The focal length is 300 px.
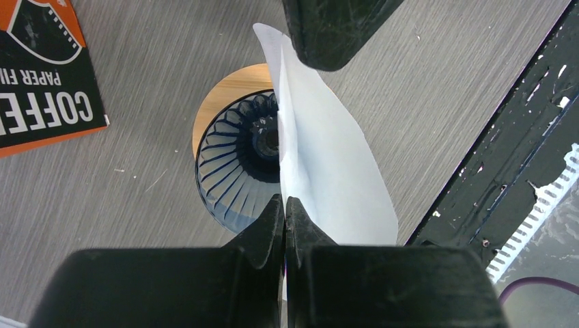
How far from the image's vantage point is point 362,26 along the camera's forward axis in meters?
0.063

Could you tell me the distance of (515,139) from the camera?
0.326 metres

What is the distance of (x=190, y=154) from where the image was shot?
320 millimetres

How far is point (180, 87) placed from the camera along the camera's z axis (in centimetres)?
30.1

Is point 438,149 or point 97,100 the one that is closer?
point 97,100

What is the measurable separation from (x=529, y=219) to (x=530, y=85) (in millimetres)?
156

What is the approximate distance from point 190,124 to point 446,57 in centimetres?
27.5

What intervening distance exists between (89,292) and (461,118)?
0.361 metres

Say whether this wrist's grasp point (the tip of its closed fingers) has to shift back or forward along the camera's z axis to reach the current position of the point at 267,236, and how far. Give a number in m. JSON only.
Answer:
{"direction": "back", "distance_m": 0.058}

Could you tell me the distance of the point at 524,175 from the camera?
0.335m

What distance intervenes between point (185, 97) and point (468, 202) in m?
0.339

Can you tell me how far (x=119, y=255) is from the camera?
0.034 m

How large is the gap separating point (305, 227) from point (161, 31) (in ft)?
0.904

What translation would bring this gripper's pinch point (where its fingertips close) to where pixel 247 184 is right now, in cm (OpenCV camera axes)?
(-2.6, -0.5, 5.1)

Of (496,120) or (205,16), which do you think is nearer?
(205,16)

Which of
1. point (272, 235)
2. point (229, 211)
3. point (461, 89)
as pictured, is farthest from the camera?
point (461, 89)

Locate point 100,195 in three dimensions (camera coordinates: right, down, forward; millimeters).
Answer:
(-211, 33, 328)

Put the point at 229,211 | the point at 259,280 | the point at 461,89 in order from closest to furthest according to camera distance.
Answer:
the point at 259,280, the point at 229,211, the point at 461,89

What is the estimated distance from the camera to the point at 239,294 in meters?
0.042

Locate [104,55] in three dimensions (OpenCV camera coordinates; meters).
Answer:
(-0.183, -0.110, 0.291)

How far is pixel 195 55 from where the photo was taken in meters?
0.294

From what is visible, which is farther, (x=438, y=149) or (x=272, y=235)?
(x=438, y=149)

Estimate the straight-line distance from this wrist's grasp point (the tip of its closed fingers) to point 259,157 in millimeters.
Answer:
69

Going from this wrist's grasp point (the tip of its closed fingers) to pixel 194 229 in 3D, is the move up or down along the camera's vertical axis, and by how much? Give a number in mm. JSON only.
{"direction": "down", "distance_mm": 57}

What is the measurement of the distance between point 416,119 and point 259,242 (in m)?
0.283

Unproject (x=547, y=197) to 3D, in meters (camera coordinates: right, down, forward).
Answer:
(0.302, 0.037, 0.342)

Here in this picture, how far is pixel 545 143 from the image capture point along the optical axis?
0.325 meters
